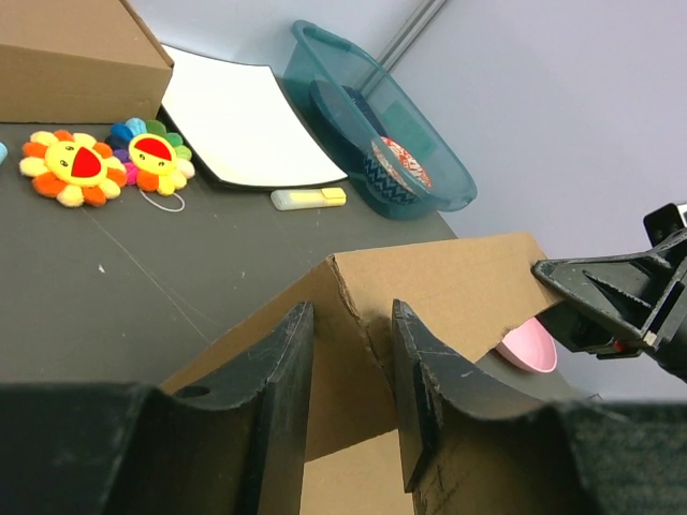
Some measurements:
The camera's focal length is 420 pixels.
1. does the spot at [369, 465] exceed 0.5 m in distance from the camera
no
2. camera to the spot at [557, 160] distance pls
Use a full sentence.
Measured from the camera, the spot at [557, 160] is 0.685 m away.
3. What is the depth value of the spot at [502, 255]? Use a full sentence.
In camera coordinates, the spot at [502, 255] has a depth of 0.279 m.
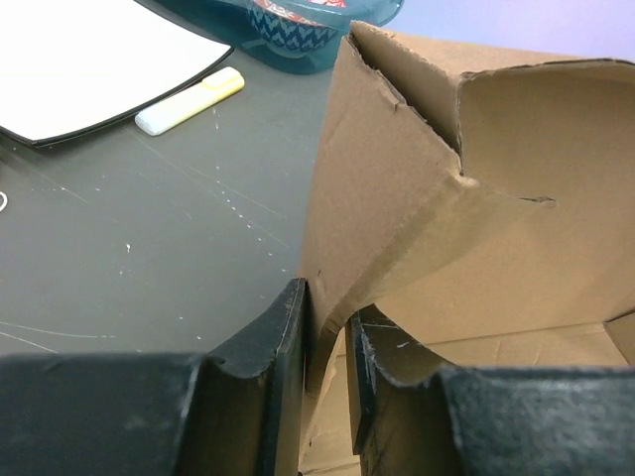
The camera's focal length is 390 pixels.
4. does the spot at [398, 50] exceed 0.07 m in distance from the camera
yes
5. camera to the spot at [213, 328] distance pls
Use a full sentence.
Measured from the camera, the spot at [213, 328] is 0.230 m away.
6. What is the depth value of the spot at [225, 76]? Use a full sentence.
In camera coordinates, the spot at [225, 76] has a depth of 0.362 m.
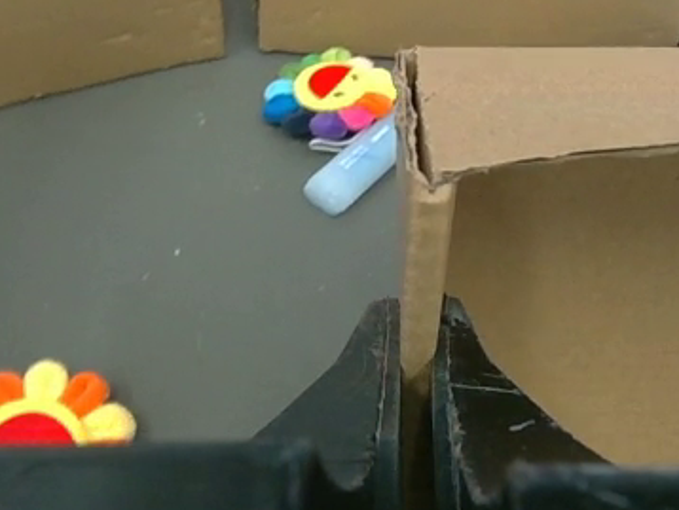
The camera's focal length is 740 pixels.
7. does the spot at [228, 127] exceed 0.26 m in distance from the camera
yes
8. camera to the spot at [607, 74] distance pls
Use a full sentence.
Measured from the camera, the spot at [607, 74] is 0.127 m away.
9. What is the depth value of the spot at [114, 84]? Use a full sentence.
In camera coordinates, the spot at [114, 84] has a depth of 0.405 m.
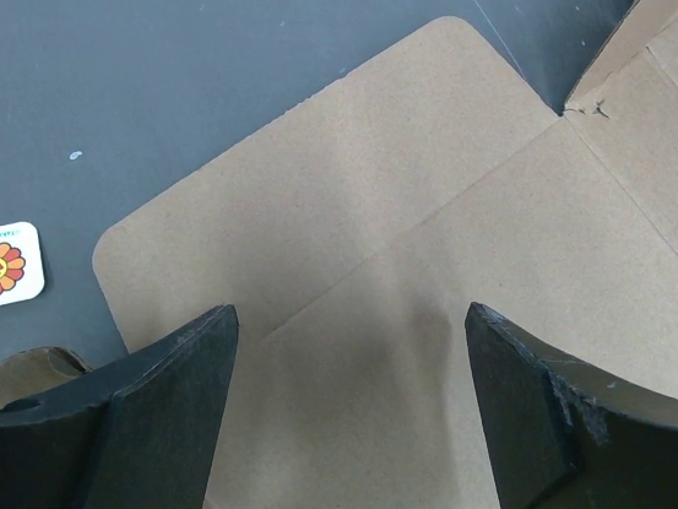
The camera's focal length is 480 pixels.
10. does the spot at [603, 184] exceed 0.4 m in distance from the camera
no
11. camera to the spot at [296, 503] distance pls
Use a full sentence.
Measured from the camera, the spot at [296, 503] is 0.148 m away.
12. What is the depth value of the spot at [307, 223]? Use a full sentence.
In camera coordinates, the spot at [307, 223] has a depth of 0.165 m.
